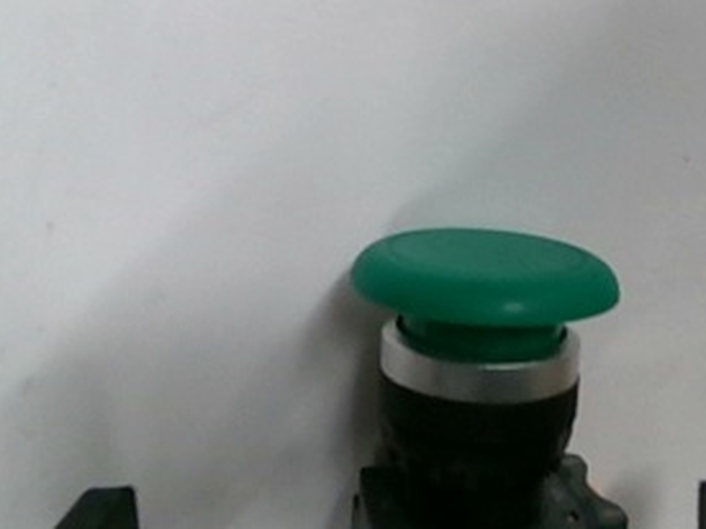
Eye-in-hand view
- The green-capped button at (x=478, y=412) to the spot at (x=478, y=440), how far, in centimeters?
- 0.4 centimeters
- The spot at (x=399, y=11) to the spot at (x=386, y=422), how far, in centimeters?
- 6.3 centimeters
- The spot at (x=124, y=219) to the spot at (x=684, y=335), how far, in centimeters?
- 9.6 centimeters
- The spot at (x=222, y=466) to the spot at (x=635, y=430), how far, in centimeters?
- 7.1 centimeters
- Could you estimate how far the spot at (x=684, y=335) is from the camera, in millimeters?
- 173 millimeters
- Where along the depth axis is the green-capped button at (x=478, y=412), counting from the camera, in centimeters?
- 13.7 centimeters
